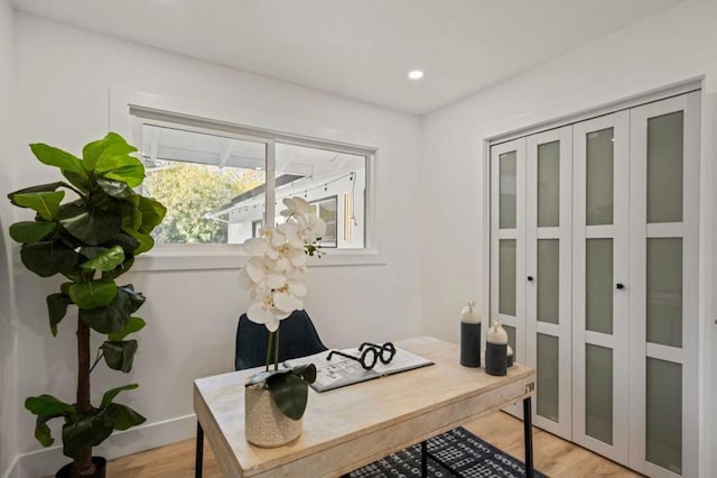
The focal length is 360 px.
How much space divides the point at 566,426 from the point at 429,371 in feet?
4.98

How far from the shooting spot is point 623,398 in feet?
7.25

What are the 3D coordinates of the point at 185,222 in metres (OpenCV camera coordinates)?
(-1.22, -0.11, 2.57)

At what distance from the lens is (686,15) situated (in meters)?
1.92

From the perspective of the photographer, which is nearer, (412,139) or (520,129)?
(520,129)

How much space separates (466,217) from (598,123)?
116 cm

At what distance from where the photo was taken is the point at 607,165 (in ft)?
7.53

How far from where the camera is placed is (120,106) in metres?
2.25

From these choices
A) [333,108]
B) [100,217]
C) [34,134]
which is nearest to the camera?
[100,217]

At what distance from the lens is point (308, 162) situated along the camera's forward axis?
10.3 ft

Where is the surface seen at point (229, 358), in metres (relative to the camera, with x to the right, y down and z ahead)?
(-0.93, 0.85, 2.61)

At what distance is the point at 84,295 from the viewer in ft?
5.35

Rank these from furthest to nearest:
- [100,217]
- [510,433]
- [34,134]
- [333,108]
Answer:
[333,108] > [510,433] > [34,134] > [100,217]

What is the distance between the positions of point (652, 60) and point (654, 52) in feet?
0.14

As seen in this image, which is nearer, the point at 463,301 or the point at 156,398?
the point at 156,398

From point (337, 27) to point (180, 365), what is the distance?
7.79 ft

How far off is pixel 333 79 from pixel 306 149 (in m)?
0.61

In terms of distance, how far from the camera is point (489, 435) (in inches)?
99.7

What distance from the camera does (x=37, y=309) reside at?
6.76 ft

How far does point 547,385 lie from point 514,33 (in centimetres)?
239

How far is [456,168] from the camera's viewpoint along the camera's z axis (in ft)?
10.7

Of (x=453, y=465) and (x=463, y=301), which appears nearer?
(x=453, y=465)

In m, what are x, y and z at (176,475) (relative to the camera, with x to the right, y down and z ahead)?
(-1.04, 1.35, 2.08)
